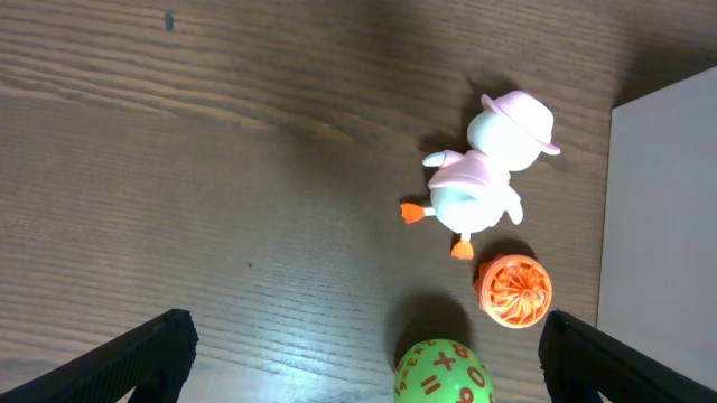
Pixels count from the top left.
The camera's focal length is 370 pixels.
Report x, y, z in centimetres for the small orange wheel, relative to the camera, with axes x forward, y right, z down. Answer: (25.7, 10.7, 6.0)
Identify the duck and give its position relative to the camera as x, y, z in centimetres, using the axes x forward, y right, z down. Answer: (23.4, 7.3, -0.4)
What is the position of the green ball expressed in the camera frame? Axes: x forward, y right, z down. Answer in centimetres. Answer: (22.0, 4.9, 10.4)
